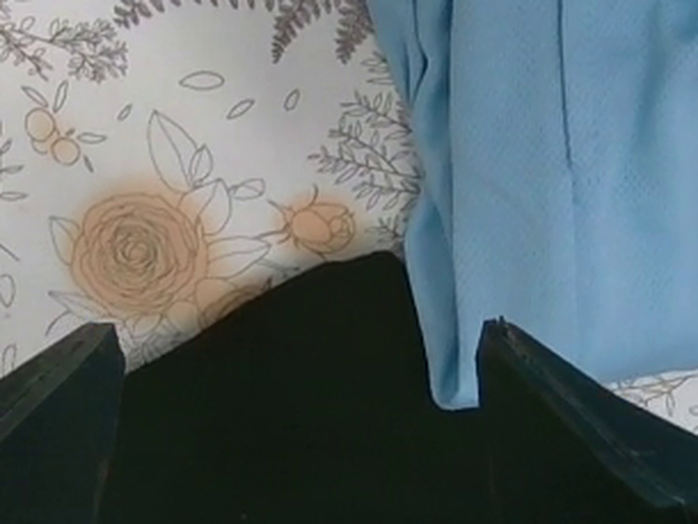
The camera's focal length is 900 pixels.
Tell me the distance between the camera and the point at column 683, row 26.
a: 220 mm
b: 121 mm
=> a
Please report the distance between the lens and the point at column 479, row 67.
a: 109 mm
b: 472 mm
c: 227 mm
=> c
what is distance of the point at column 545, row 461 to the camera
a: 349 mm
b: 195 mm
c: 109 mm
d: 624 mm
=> c
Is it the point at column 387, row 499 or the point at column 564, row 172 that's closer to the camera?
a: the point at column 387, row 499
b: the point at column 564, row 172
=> b
